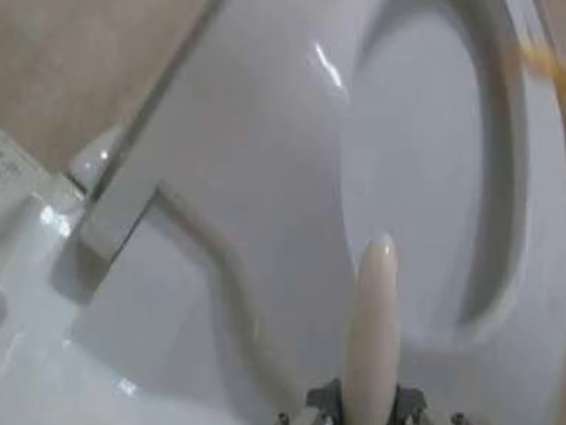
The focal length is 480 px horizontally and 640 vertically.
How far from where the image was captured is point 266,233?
0.33m

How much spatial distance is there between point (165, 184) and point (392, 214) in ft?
0.68

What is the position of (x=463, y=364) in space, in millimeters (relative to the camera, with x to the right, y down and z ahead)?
(146, 92, 365)

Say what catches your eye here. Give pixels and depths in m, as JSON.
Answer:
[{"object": "raised lid", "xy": [313, 176], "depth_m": 0.327}, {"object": "white brush handle", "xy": [371, 338], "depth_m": 0.167}]

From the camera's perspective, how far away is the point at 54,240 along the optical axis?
33.4 centimetres

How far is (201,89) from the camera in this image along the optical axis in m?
0.31

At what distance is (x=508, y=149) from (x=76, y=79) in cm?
50.7

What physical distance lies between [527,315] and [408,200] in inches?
5.21

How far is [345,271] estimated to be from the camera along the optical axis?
0.34m

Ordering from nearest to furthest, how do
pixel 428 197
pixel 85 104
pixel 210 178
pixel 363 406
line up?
pixel 363 406, pixel 210 178, pixel 428 197, pixel 85 104

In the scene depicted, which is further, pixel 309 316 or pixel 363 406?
pixel 309 316

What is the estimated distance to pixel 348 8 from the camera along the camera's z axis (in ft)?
1.13

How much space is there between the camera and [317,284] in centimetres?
33.8

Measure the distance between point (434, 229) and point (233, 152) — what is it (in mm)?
227

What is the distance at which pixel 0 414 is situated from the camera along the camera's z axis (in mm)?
259

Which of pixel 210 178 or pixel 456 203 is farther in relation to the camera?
pixel 456 203

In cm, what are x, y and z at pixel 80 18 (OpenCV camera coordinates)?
(-24.2, -17.5, 62.6)

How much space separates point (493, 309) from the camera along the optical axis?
387 mm
